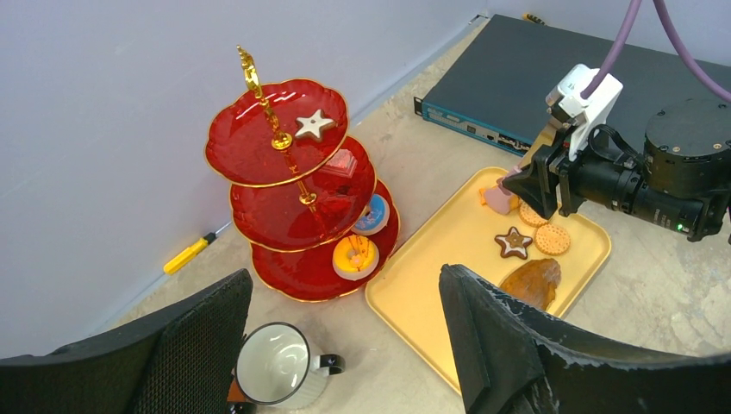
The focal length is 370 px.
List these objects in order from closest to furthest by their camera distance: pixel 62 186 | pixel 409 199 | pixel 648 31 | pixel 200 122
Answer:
pixel 62 186, pixel 200 122, pixel 409 199, pixel 648 31

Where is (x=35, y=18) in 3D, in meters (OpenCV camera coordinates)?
(-0.333, -0.191, 0.366)

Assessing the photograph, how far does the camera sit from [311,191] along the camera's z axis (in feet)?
1.647

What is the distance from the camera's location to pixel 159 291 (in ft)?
1.954

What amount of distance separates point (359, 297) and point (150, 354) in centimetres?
47.0

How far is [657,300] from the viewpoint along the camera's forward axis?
18.54 inches

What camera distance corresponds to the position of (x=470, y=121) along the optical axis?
0.628 meters

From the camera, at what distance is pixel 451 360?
47.0 cm

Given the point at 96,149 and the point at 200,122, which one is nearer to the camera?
the point at 96,149

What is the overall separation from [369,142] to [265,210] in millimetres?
275

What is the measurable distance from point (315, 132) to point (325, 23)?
28.6cm

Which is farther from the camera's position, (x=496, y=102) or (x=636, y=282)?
(x=496, y=102)

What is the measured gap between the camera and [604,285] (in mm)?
490

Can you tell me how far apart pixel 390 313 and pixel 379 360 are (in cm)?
6.3

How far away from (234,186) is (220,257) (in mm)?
178

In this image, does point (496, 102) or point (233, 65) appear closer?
point (233, 65)

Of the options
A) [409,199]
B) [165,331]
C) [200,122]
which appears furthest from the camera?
[409,199]

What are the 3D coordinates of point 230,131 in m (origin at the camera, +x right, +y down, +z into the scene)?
(-0.155, -0.087, 0.407)

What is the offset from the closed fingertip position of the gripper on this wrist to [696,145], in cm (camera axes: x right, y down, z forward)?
(24.1, -7.2, 11.4)

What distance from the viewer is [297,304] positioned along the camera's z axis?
0.547 m

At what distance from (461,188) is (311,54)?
32.6 cm

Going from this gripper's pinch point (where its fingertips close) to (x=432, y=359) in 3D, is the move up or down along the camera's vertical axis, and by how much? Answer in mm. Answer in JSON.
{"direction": "down", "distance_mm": 166}

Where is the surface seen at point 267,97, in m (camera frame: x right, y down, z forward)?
(-0.120, -0.132, 0.428)

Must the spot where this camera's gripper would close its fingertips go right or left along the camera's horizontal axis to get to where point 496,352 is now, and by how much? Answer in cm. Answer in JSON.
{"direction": "right", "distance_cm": 3.8}

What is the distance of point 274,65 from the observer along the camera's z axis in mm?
568

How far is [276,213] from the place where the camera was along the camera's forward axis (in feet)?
1.590

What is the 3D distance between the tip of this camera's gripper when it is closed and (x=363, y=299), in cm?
39.9
